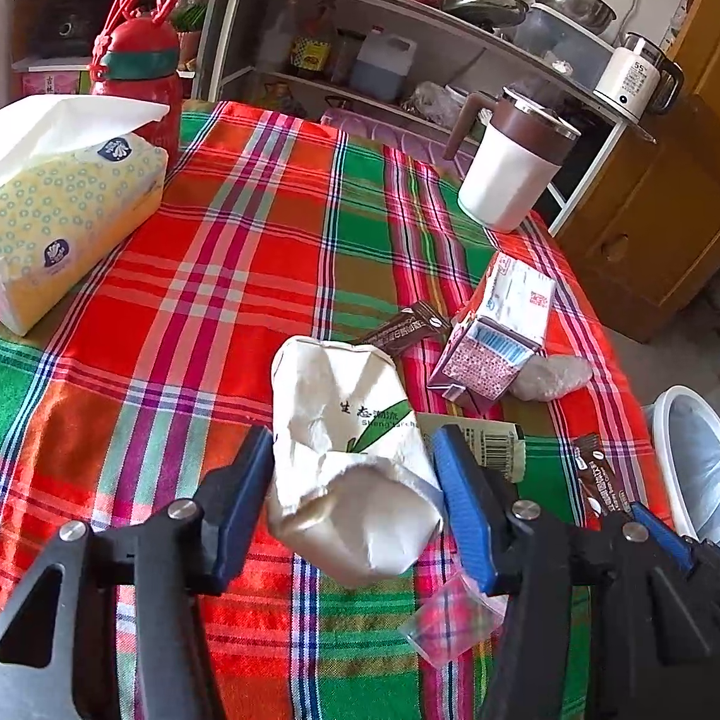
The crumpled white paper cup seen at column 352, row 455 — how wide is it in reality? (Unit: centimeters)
4.2
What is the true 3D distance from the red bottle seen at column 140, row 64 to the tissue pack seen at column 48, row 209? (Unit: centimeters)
12.9
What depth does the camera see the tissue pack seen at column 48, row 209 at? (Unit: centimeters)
14.5
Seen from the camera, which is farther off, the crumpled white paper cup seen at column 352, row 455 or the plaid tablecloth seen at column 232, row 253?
plaid tablecloth
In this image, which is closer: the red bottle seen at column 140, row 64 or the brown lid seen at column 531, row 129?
red bottle
